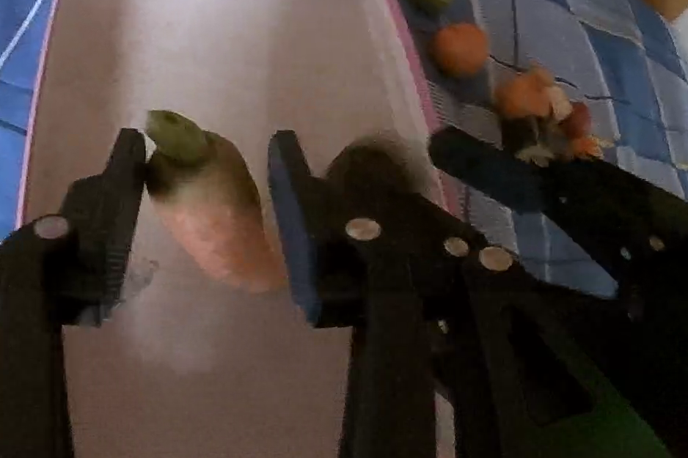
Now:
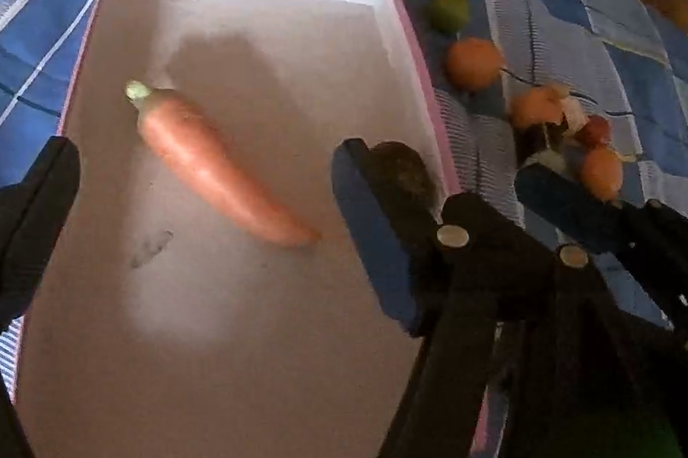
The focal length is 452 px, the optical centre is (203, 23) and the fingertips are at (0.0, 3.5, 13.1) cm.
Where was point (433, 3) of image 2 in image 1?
out of view
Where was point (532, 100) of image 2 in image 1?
[518, 88]
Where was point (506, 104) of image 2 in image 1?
[491, 92]
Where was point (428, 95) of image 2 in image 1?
[419, 86]
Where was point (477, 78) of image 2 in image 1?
[463, 65]
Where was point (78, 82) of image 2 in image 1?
[43, 89]
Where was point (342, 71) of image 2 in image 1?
[326, 60]
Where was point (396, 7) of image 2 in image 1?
out of view
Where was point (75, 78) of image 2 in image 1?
[39, 85]
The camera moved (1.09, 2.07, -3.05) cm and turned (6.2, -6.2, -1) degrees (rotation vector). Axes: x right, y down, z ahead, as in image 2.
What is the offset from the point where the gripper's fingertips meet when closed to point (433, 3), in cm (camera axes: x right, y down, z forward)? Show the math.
Match in image 1: out of view, so can't triangulate
Depth by eye ≈ 30.8 cm
Right of the camera ≈ 17.3 cm
Down from the camera ≈ -1.5 cm
Offset = (right, down, depth) - fingertips = (17.3, -1.5, 30.8) - (0.0, 3.5, 13.1) = (17.3, -5.0, 17.7) cm
Is that point where the fingertips would close? no
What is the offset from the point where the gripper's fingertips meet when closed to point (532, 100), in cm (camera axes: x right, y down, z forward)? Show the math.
Match in image 1: (518, 88)
Lens distortion: significant, but it mostly cancels in the depth
With the camera's turn undone = (518, 88) rotated by (-6.2, 6.2, 1) degrees = (604, 154)
Disparity in x = 604 - 532 = 72 px
Pixels from centre = 604 - 203 = 401 px
Depth = (focal length * move right - pixels from centre * move ahead) / disparity = (452 * 1.09 - 401 * (-3.05)) / 72 = (492.68 - (-1223.05)) / 72 = 1715.73 / 72 = 23.8 cm
Right of the camera ≈ 21.8 cm
Down from the camera ≈ 5.1 cm
Offset = (right, down, depth) - fingertips = (21.8, 5.1, 23.8) - (0.0, 3.5, 13.1) = (21.8, 1.6, 10.7) cm
Is that point where the fingertips would close? no
